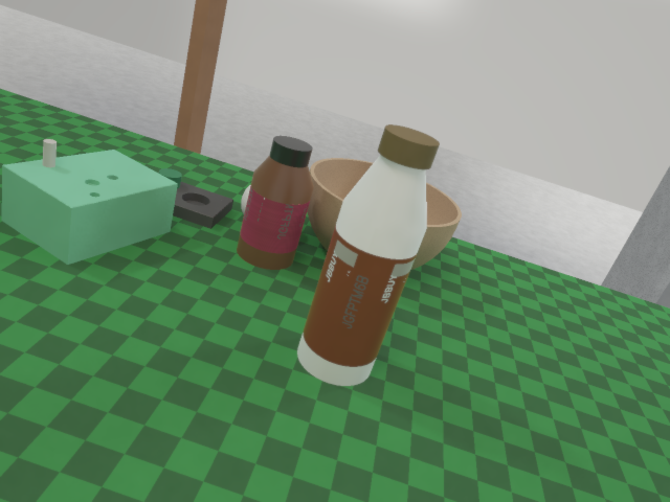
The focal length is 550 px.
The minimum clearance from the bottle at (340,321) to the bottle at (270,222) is 82 mm.
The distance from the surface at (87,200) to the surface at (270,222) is 125 mm.
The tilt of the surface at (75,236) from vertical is 0 deg.
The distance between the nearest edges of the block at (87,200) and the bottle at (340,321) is 151 mm.
